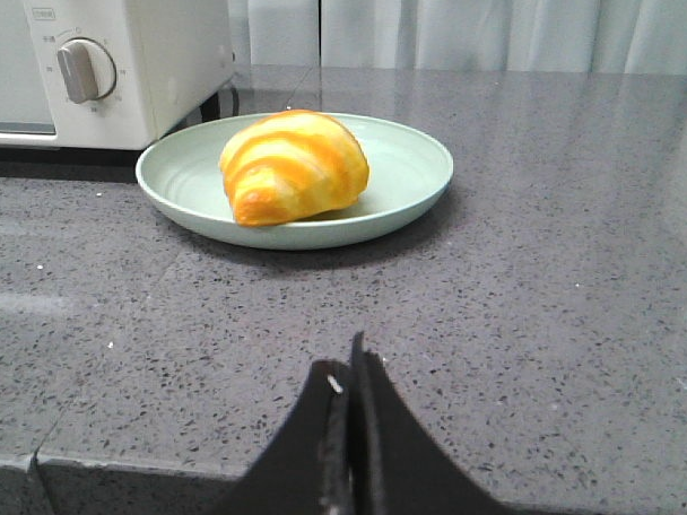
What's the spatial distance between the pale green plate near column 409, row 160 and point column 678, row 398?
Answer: 22.8 cm
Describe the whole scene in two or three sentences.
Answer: A yellow-orange item shaped like a croissant sits on a pale green plate on a speckled grey countertop. Part of a white appliance with a dial is at the upper left, with a pale panelled surface behind the counter. The dark tip of a gripper reaches in from the bottom of the picture.
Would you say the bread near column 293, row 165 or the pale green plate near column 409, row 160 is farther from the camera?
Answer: the pale green plate
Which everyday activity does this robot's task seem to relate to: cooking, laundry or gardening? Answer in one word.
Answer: Cooking
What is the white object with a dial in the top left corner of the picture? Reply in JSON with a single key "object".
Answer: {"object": "kitchen appliance"}
